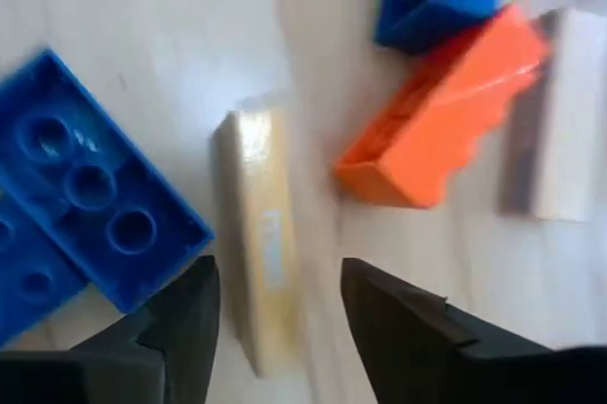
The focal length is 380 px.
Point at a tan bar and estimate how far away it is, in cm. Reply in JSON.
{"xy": [262, 241], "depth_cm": 10.6}
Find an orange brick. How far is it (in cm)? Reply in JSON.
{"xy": [441, 104], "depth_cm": 10.8}
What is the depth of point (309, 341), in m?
0.136
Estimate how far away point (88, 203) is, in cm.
9.8
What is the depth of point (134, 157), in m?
0.100
